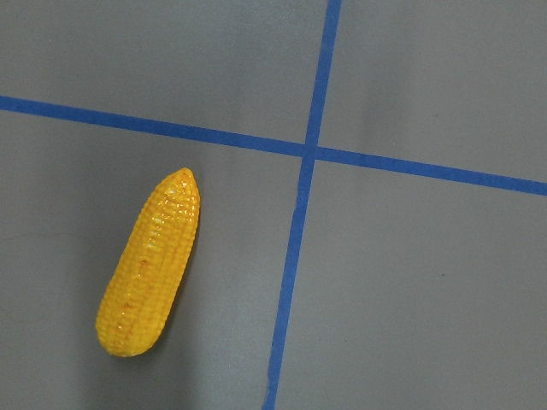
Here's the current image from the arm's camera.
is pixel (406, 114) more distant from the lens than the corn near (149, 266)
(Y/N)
Y.
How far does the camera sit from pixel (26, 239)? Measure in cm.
Close to 29.8 cm.
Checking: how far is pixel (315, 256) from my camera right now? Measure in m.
Estimated at 0.313 m.
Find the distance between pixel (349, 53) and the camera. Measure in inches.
Roughly 11.8 in.
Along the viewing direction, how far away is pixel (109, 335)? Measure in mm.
The depth is 261 mm.
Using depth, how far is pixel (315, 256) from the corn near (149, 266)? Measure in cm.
Roughly 12.6 cm in a straight line.
